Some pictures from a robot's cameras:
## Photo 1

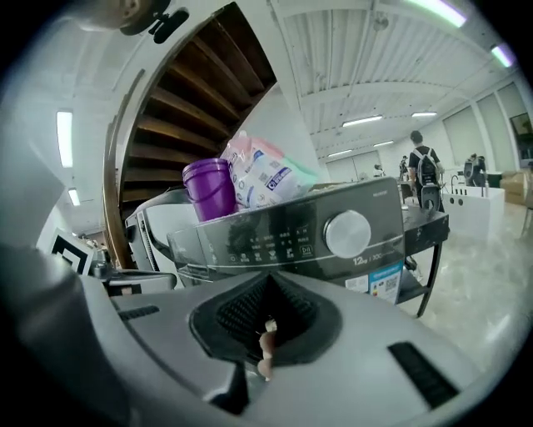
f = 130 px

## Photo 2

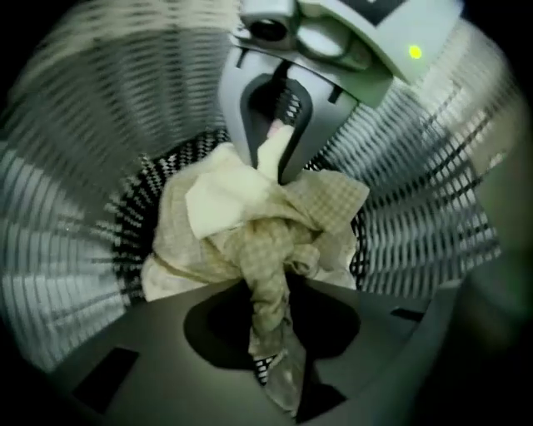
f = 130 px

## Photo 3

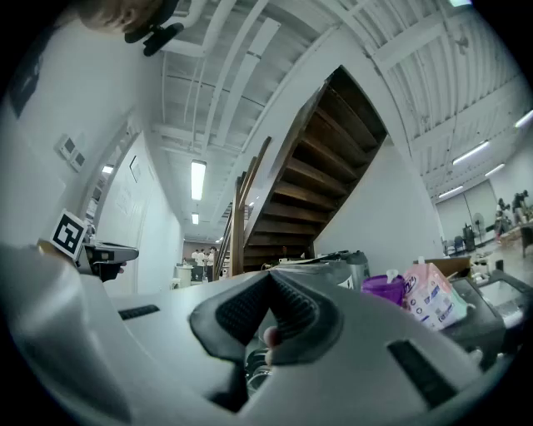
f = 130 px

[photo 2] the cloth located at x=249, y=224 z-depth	10.3 cm.
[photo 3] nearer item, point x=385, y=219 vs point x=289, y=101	Point x=289, y=101.
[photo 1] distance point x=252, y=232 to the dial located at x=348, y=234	14.5 cm.
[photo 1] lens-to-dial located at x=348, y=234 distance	15.2 cm.
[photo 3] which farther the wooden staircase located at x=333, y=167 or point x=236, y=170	Point x=236, y=170.
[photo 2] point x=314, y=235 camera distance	11.7 cm.
